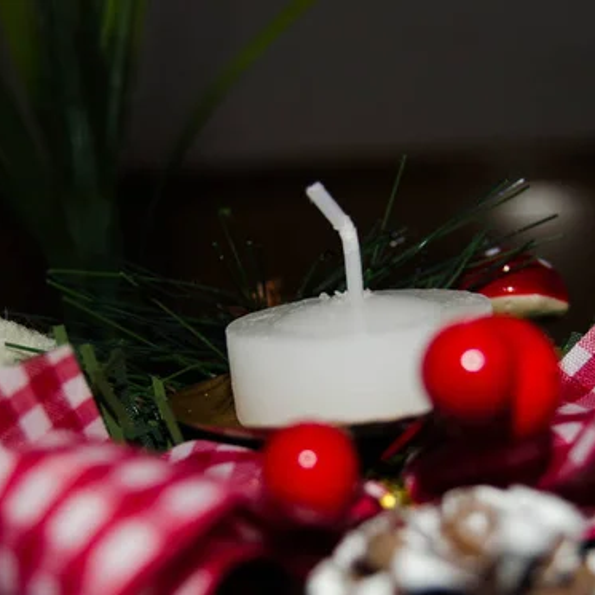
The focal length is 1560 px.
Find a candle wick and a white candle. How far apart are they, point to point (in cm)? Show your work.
Candle wick: pixel (345, 236), depth ≈ 23.8 cm
White candle: pixel (338, 348), depth ≈ 22.4 cm
Offset in the image plane ≈ 1.7 cm
Depth offset = 23.8 − 22.4 = 1.4 cm
Straight-line distance = √(offset in the image plane² + depth offset²) = √(1.7² + 1.4²) = 2.2 cm
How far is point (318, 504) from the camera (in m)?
0.19
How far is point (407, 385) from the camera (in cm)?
22.6
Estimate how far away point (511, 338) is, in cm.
19.2
